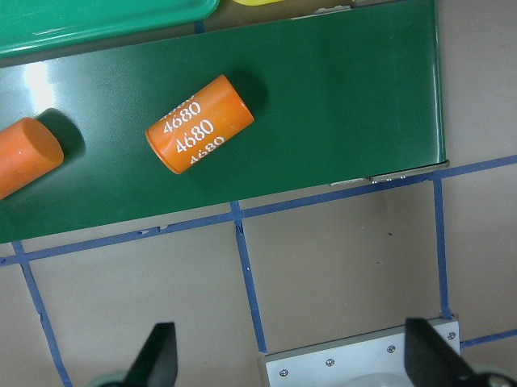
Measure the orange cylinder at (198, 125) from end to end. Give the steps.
True span ≈ 8.2 cm
Edges: (157, 156), (239, 96)
Apparent span = √((239 - 157)² + (156 - 96)²) = 102 px
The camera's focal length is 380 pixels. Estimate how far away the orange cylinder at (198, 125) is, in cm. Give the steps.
Depth = focal length · true span / apparent span = 380 · 8.2 / 102 = 30.5 cm
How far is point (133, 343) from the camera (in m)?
0.454
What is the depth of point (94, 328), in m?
0.445
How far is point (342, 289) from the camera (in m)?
0.458
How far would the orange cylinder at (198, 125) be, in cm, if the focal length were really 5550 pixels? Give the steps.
Depth = focal length · true span / apparent span = 5550 · 8.2 / 102 = 446.2 cm
